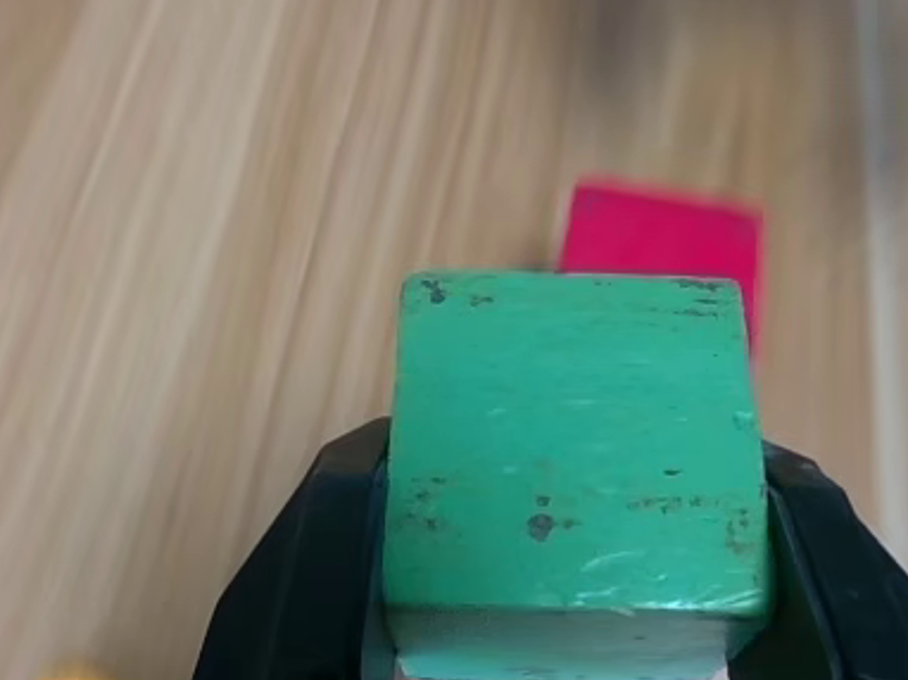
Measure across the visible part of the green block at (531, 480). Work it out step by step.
True size ≈ 4.1 cm
Edges: (391, 480), (761, 480)
Apparent size = 761 − 391 = 370 px
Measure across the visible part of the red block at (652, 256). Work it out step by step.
True size ≈ 3.9 cm
Edges: (567, 240), (756, 276)
Apparent size = √((756 − 567)² + (276 − 240)²) = 192 px
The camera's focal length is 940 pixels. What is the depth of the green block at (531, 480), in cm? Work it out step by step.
Depth = focal length × true size / apparent size = 940 × 4.1 / 370 = 10.4 cm
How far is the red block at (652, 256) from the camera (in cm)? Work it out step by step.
Depth = focal length × true size / apparent size = 940 × 3.9 / 192 = 19.1 cm
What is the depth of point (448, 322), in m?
0.11
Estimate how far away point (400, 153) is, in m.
0.26
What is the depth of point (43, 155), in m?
0.25
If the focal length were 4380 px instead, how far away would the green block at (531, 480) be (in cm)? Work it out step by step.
Depth = focal length × true size / apparent size = 4380 × 4.1 / 370 = 48.5 cm
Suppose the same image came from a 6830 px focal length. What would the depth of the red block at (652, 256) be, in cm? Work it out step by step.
Depth = focal length × true size / apparent size = 6830 × 3.9 / 192 = 138.7 cm
